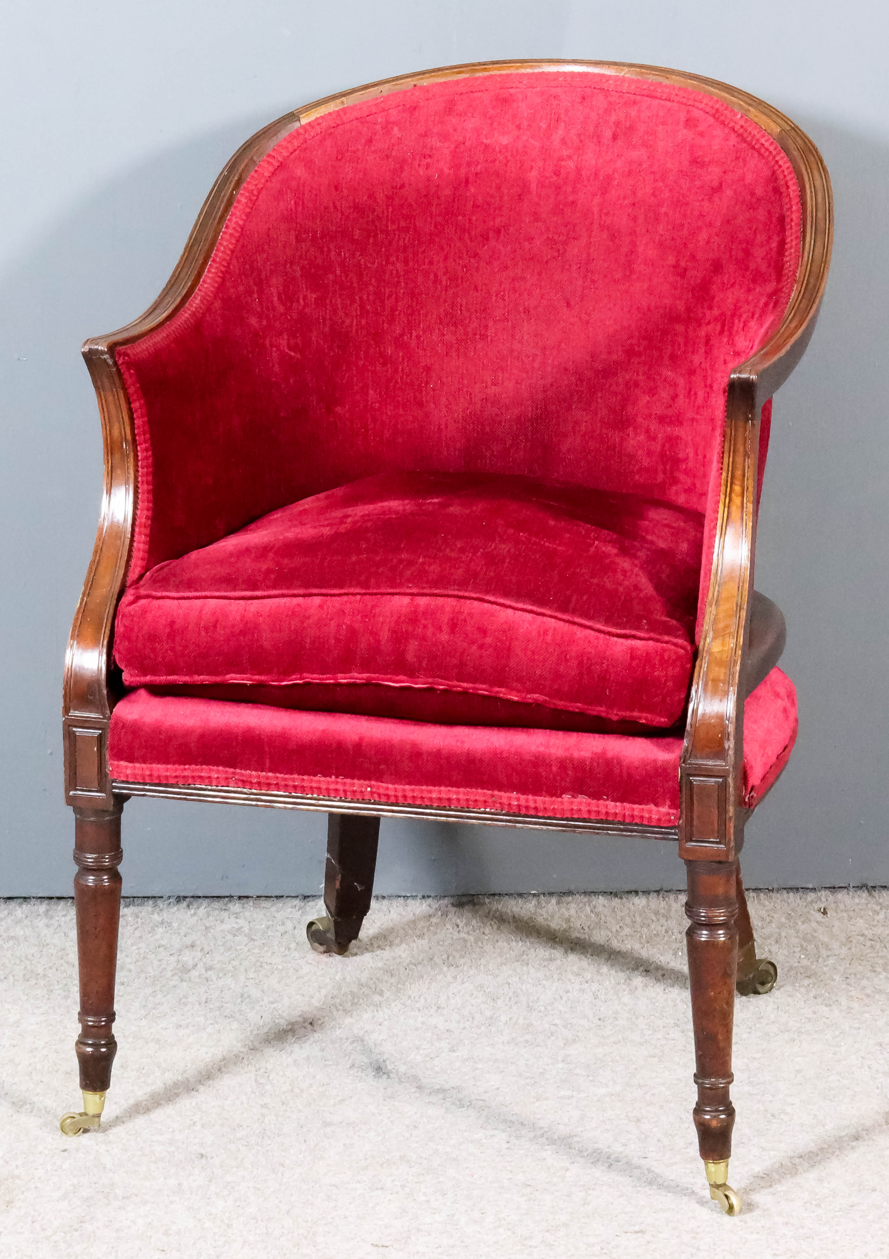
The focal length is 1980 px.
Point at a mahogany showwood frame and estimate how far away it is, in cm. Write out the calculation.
Location: (730, 545)
Edge pixels: (76, 621), (800, 357)
Size in the image = √((800 − 76)² + (621 − 357)²) = 771 px
Actual size ≈ 61.6 cm
Distance = focal length × actual size / size in the image = 1980 × 61.6 / 771 = 158.2 cm
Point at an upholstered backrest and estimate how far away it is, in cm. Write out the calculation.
Location: (470, 302)
Edge pixels: (137, 413), (797, 192)
Size in the image = √((797 − 137)² + (413 − 192)²) = 696 px
Actual size ≈ 65.3 cm
Distance = focal length × actual size / size in the image = 1980 × 65.3 / 696 = 185.8 cm
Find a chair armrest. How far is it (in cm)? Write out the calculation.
Location: (735, 539)
Edge pixels: (698, 854), (805, 136)
Size in the image = √((805 − 698)² + (854 − 136)²) = 726 px
Actual size ≈ 54.8 cm
Distance = focal length × actual size / size in the image = 1980 × 54.8 / 726 = 149.5 cm
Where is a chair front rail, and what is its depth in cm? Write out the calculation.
Location: (388, 810)
Edge pixels: (111, 784), (675, 835)
Size in the image = √((675 − 111)² + (835 − 784)²) = 566 px
Actual size ≈ 44.2 cm
Distance = focal length × actual size / size in the image = 1980 × 44.2 / 566 = 154.6 cm
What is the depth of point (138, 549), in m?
1.627
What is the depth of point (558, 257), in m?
1.866
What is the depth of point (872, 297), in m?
2.031
